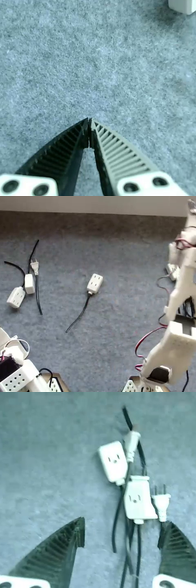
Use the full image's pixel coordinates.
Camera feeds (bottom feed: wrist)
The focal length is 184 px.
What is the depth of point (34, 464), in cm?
24.7
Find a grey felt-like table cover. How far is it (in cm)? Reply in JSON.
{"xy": [24, 453], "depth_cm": 24.7}
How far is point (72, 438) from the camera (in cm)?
25.1
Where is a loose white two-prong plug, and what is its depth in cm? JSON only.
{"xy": [162, 504], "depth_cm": 24.7}
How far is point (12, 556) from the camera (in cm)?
24.8
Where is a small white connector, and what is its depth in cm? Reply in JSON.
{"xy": [131, 438], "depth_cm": 23.9}
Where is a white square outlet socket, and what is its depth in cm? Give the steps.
Pixel: (113, 462)
Endpoints: (108, 443), (122, 485)
Span in the image = √((122 − 108)² + (485 − 443)²) = 44 px
Actual span ≈ 5.6 cm
Distance = focal length × actual span / span in the image = 184 × 5.6 / 44 = 23.4 cm
